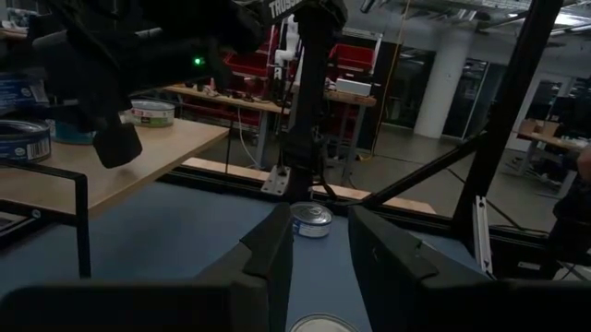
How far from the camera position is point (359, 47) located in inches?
133.97

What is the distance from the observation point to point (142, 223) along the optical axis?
49.6 centimetres

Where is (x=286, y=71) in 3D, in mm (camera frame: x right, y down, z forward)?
(-100, -900, 2762)

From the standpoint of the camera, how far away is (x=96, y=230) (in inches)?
18.05

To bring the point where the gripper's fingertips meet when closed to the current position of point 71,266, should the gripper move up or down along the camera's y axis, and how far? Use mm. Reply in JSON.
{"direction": "down", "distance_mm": 106}

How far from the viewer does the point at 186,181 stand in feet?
2.181

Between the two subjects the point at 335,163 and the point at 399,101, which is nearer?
the point at 335,163

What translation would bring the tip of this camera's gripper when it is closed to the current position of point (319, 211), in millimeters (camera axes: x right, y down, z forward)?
(32, 65, 481)

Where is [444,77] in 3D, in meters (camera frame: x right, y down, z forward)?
(2.225, -1.390, 4.494)

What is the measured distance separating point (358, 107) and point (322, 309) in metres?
2.442

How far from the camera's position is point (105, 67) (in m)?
0.255

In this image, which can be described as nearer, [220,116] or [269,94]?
[269,94]

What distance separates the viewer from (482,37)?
14.567 feet

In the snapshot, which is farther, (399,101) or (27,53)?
(399,101)

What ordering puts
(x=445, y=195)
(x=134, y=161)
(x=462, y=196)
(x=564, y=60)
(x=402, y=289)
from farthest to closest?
(x=564, y=60)
(x=445, y=195)
(x=462, y=196)
(x=134, y=161)
(x=402, y=289)

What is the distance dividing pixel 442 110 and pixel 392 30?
142.1 centimetres

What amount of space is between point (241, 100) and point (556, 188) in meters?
4.671

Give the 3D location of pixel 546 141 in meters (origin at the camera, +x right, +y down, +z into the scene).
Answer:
(3.377, -0.370, 4.015)

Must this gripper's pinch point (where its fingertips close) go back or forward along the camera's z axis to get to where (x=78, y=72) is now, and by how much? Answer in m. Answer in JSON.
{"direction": "forward", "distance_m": 0.138}

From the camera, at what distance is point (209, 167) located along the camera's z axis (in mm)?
745

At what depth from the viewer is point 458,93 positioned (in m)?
4.675

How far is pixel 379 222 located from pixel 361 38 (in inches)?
155.15

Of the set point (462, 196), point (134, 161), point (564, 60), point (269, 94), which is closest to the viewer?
point (134, 161)

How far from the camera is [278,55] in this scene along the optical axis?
2683 mm

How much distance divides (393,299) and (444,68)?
16.886 feet

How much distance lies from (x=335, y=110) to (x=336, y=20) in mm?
2511

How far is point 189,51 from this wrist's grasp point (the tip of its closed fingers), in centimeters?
25.7
